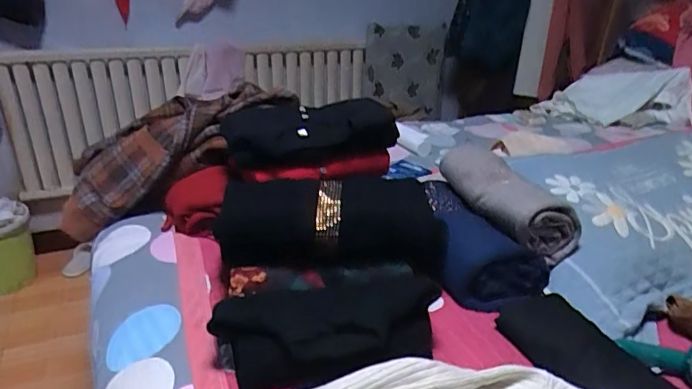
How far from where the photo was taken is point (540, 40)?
1770mm

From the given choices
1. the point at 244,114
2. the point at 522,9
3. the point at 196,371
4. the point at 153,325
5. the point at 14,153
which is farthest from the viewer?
the point at 522,9

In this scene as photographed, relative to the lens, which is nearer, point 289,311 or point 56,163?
point 289,311

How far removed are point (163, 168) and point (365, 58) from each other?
147.1 centimetres

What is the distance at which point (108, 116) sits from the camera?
71.80 inches

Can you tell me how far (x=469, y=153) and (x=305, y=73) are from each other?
62.71 inches

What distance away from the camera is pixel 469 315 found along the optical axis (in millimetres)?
684

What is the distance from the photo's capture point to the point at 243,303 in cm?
61.7

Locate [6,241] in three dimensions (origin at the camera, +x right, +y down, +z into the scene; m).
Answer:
(-1.141, 0.157, 1.708)

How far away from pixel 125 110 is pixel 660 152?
5.457 feet

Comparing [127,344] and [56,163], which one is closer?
[127,344]

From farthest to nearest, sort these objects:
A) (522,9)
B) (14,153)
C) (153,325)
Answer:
(522,9), (14,153), (153,325)

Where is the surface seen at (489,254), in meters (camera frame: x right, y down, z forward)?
(0.205, 0.086, 0.728)

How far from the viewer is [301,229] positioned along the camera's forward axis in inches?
26.69

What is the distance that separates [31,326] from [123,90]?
0.845 metres

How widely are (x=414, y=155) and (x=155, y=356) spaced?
729mm

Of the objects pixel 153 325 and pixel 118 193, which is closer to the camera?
pixel 153 325

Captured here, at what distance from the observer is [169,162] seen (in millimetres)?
874

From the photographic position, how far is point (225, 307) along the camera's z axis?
606 mm

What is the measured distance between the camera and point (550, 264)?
0.741 m

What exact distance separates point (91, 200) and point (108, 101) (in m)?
1.081

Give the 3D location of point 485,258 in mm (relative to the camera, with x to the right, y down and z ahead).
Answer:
(199, 91, 726)

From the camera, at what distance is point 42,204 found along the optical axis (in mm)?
1830
